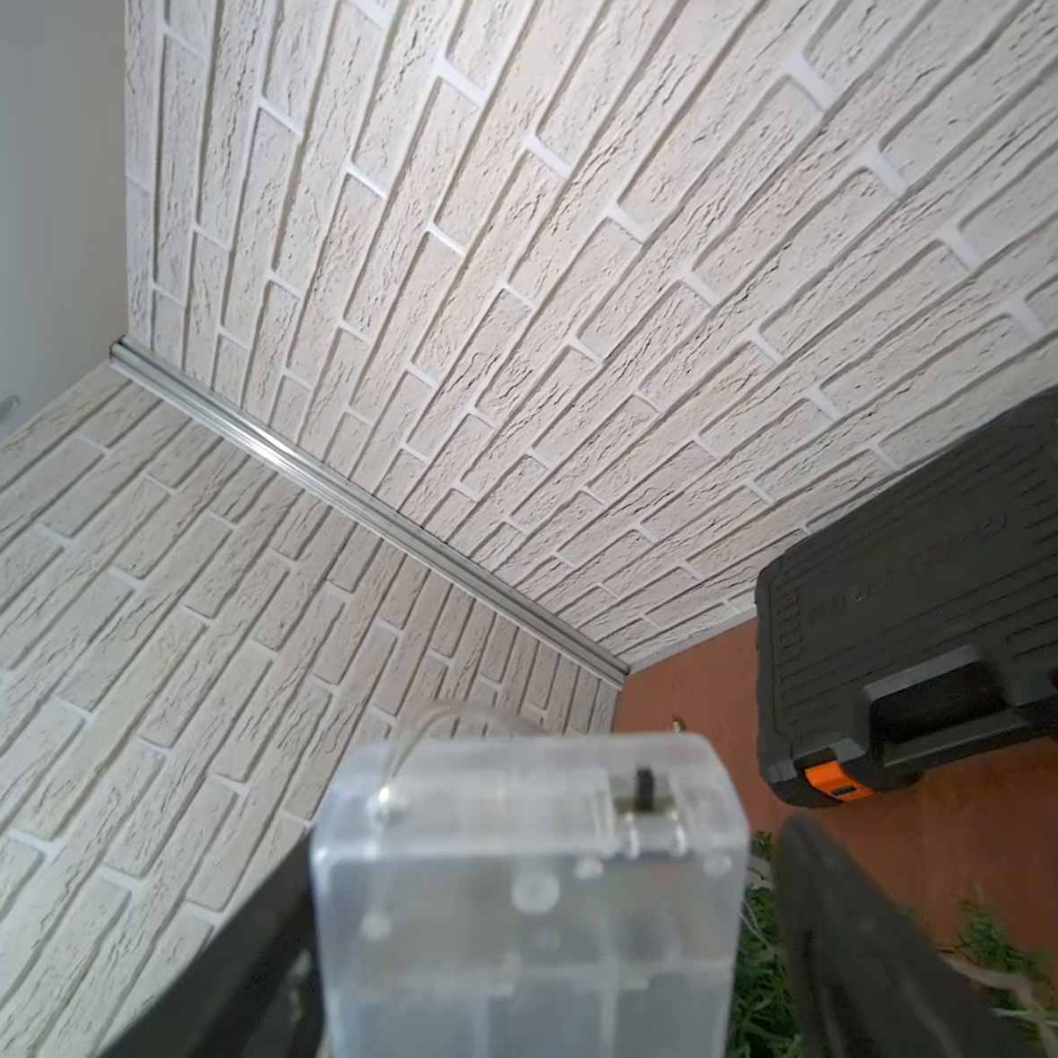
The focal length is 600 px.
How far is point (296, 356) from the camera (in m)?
0.804
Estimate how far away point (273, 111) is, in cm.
59.0
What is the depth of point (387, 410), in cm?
82.1
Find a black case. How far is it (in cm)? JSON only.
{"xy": [1012, 573], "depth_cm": 48.5}
